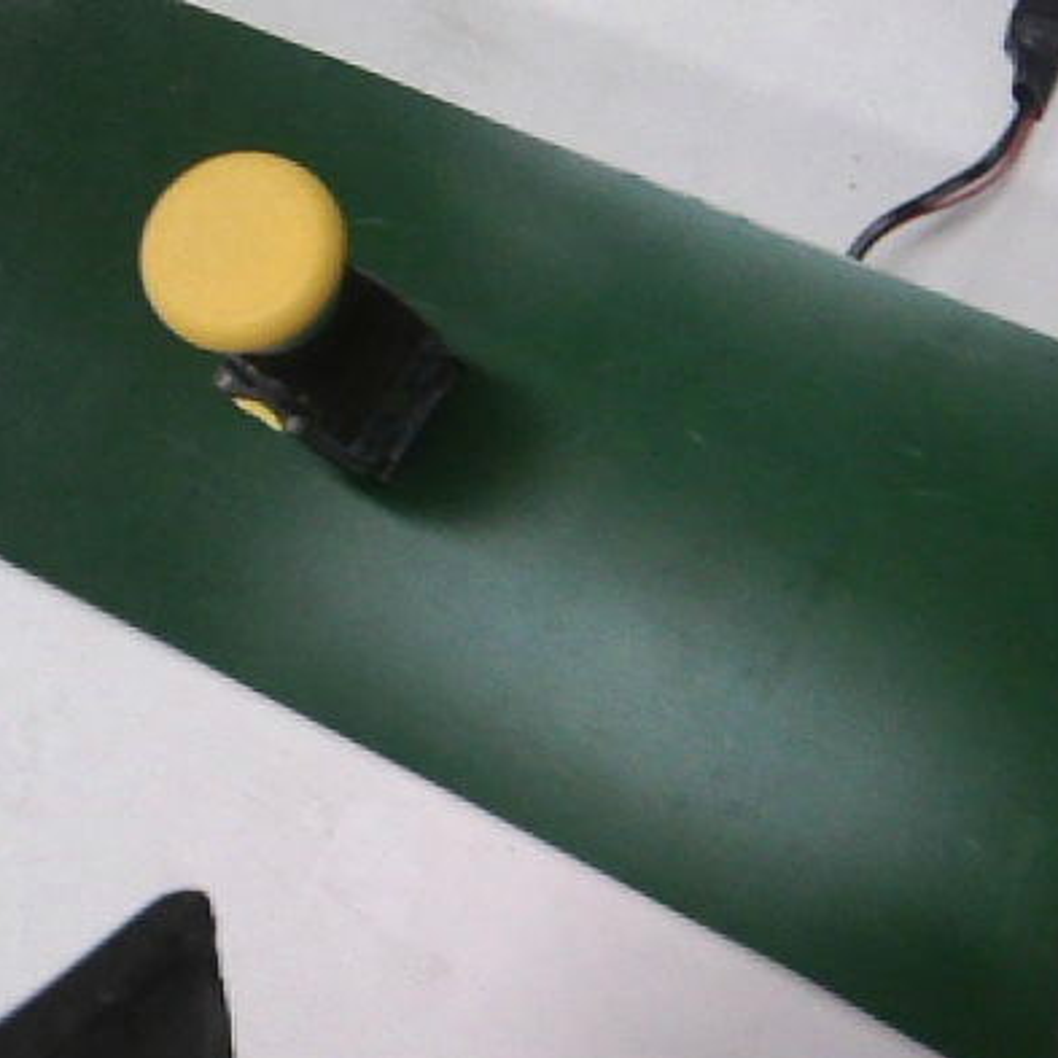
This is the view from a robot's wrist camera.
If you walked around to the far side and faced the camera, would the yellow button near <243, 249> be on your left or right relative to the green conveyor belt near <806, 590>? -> Right
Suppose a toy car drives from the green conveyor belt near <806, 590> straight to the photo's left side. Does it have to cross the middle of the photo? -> Yes
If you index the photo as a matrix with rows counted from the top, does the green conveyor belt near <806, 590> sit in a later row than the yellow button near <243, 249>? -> Yes
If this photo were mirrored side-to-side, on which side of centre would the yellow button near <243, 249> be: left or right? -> Right
